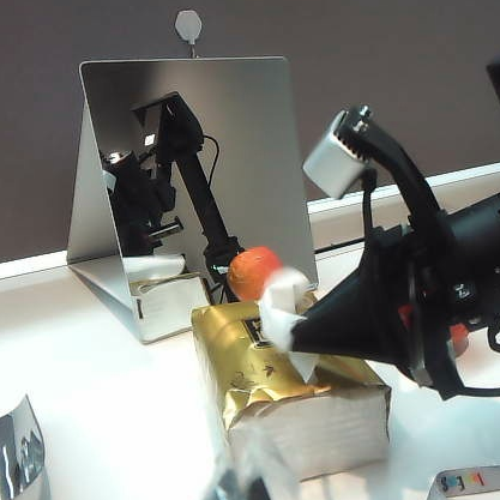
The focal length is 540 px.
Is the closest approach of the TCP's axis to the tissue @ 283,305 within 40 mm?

no

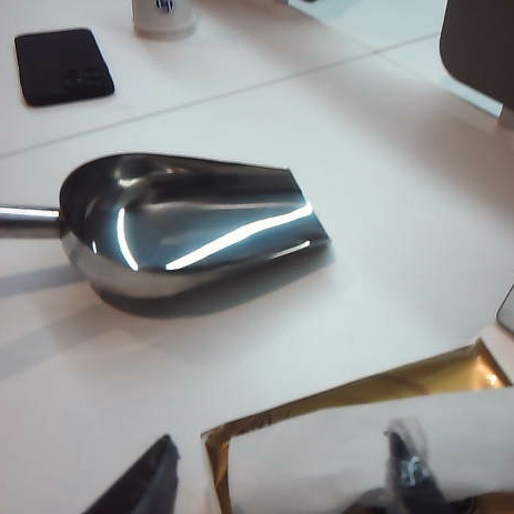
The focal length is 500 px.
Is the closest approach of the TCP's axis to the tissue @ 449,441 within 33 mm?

no

